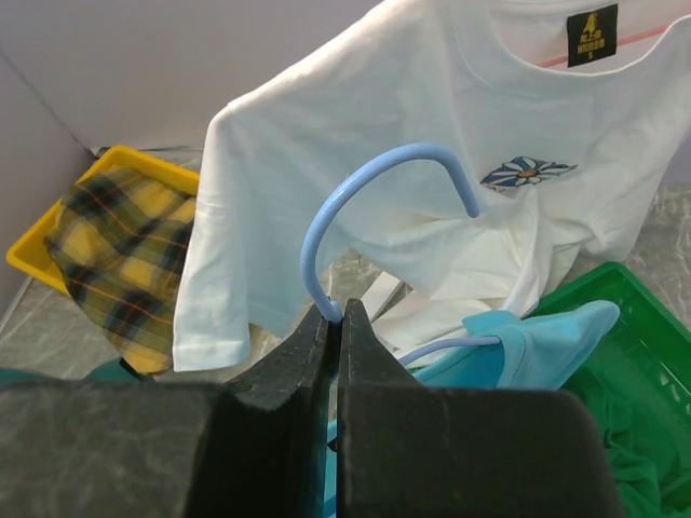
From where the picture was taken, pixel <640, 75> is about 318mm away.
Pixel <389, 283> appears at a camera distance of 584mm.
Comparing pixel <576, 137> with pixel <360, 324>, the nearer to the camera is pixel <360, 324>.
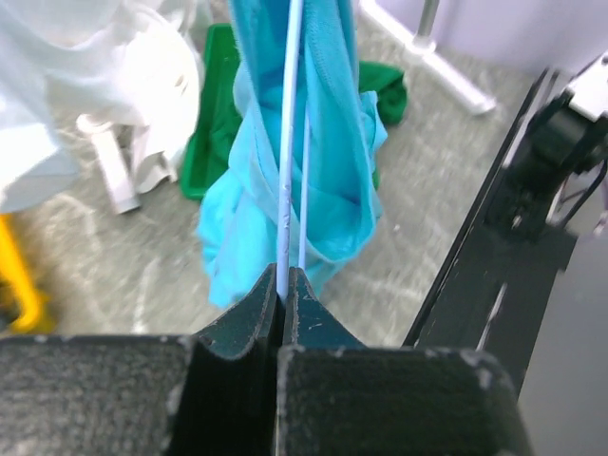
From where the picture was taken, pixel <97, 46> is about 443mm away.
Pixel <385, 231> appears at a camera distance of 495mm.
Comparing pixel <486, 202> with pixel <309, 319>, the nearer to the camera is pixel <309, 319>.
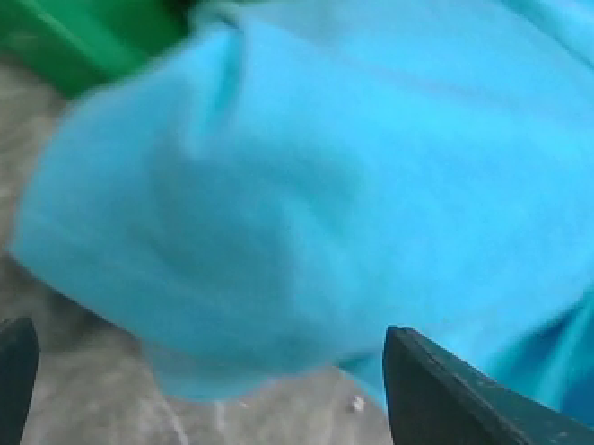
From where the picture was taken, pixel <104, 433> is about 254mm away.
Pixel <410, 70> appears at a camera distance of 185mm.
Comparing pixel <453, 153> with pixel <508, 429>, the nearer to the camera is pixel <508, 429>.
